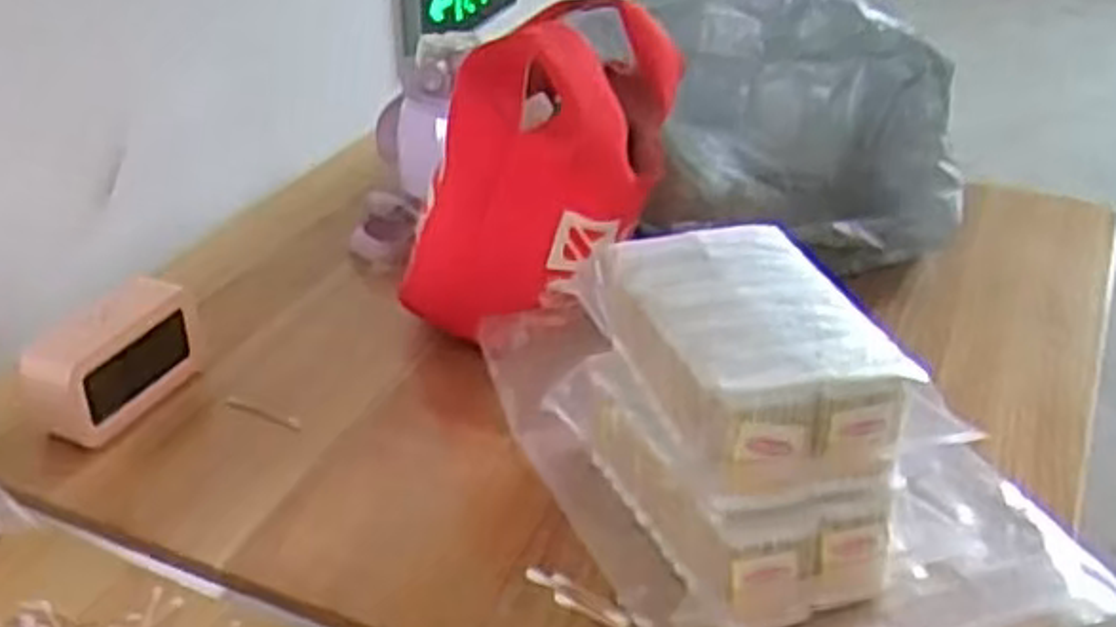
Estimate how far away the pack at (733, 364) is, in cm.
75.4
